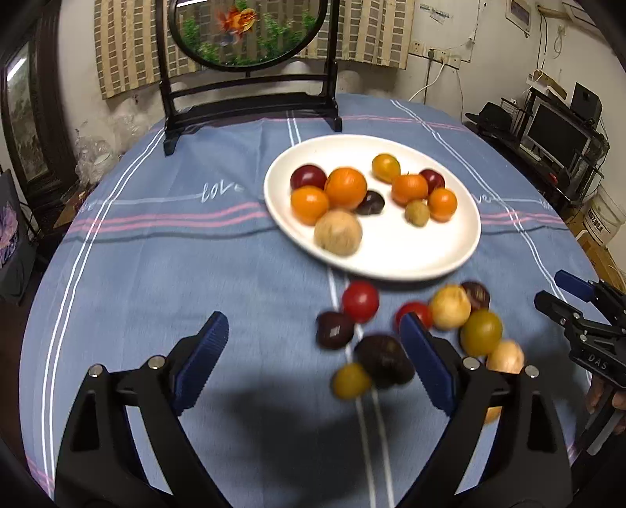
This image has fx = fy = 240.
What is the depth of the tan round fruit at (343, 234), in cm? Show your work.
Actual span ≈ 4.3 cm
Edge pixels: (316, 224), (361, 241)
Span in pixels = sqrt((361 - 316)^2 + (241 - 224)^2) = 48 px
Distance from the camera = focal length * actual span / span in pixels = 240 * 4.3 / 48 = 21.5 cm
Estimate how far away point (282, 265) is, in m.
0.22
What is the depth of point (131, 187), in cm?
28.8
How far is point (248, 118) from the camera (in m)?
0.46
